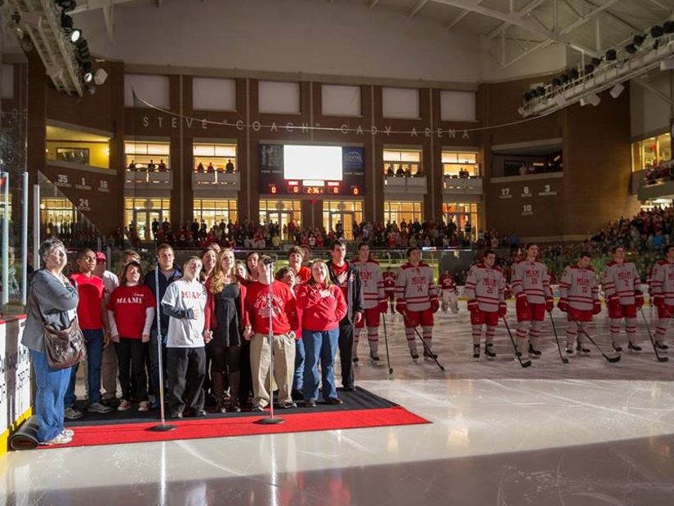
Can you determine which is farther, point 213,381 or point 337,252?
point 337,252

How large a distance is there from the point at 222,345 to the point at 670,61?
66.9ft

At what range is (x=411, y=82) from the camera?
33.2 metres

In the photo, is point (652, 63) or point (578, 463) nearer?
point (578, 463)

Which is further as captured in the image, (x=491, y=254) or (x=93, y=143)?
(x=93, y=143)

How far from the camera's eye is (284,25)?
31273mm

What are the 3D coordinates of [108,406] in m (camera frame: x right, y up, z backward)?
(-2.52, -1.69, -6.97)

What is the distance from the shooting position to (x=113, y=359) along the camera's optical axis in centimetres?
725

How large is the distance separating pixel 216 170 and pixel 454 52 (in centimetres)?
1408

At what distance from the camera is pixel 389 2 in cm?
3190

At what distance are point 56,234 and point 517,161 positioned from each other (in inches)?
1186

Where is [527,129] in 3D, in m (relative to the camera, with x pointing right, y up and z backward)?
(9.81, 6.36, -32.73)

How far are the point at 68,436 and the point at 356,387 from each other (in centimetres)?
383

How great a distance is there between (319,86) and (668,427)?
2827 centimetres

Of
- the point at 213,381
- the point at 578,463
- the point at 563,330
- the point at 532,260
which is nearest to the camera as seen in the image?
the point at 578,463

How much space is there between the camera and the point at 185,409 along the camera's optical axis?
270 inches

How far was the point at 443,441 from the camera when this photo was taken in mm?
5601

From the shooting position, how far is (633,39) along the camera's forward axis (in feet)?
74.3

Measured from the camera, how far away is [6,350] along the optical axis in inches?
214

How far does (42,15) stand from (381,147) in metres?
18.8

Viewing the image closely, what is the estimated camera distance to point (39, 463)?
502 centimetres

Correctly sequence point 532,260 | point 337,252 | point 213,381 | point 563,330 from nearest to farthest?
point 213,381
point 337,252
point 532,260
point 563,330

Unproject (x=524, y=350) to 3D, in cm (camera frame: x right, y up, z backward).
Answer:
(341, -177, -1155)
